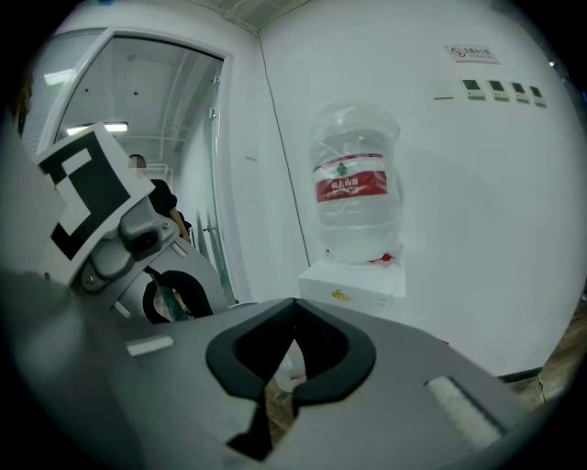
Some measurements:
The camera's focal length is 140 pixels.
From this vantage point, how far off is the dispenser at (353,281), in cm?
32.7
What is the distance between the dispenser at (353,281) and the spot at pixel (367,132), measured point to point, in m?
0.368
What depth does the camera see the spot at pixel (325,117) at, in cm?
28.2
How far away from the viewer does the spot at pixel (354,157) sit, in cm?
28.7
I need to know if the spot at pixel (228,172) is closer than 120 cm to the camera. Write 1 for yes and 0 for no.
1
